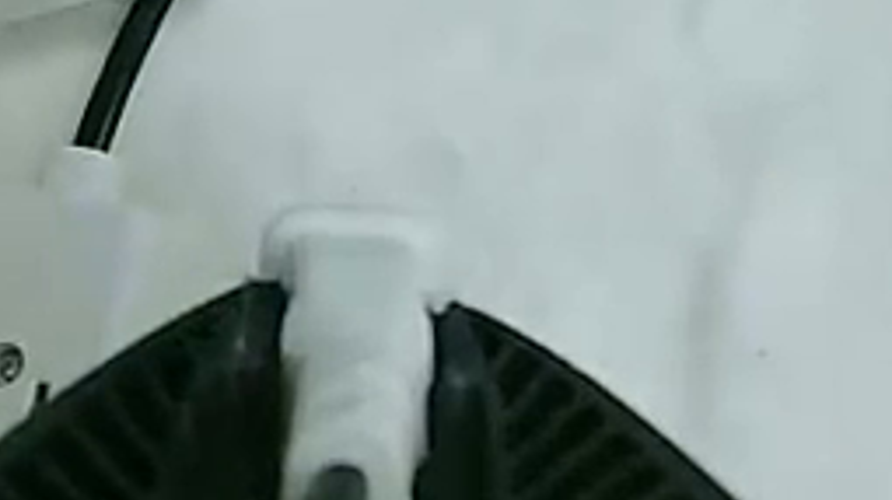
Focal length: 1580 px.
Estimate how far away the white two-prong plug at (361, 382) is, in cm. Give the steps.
True span ≈ 1.1 cm
Edge pixels: (288, 382), (428, 382)
Span in pixels = 428 − 288 = 140 px
Distance = focal length × true span / span in pixels = 1580 × 1.1 / 140 = 12.4 cm
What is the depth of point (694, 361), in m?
0.212
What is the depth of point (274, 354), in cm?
13.0
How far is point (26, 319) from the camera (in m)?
0.207
